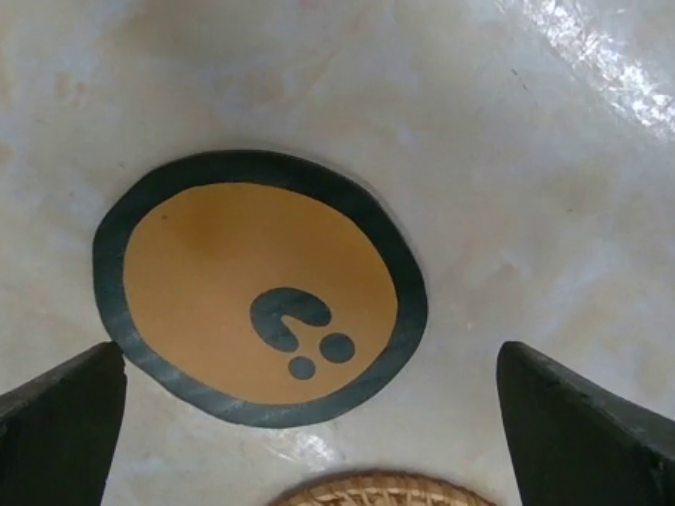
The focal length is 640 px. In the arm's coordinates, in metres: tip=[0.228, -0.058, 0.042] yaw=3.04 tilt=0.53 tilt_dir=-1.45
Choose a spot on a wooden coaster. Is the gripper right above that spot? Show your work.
Wooden coaster: at (260, 282)
Where the gripper would land: (326, 305)
Offset right in the picture ≈ -0.018 m
Offset up in the picture ≈ 0.006 m
Picture right, in the arm's axes = (cos(yaw), sin(yaw)) = (cos(3.04), sin(3.04)) = (-0.995, 0.101)
Picture up, in the arm's axes = (-sin(yaw), cos(yaw)) = (-0.101, -0.995)
Move = offset right × picture right + offset up × picture up = -0.018 × (-0.995, 0.101) + 0.006 × (-0.101, -0.995) = (0.017, -0.008) m
Target = tip + move = (0.228, -0.058) + (0.017, -0.008) = (0.245, -0.066) m
Distance to move = √(0.017² + (-0.008)²) = 0.019 m
Lined up (within 0.02 m)? 0.019 < 0.02, so yes
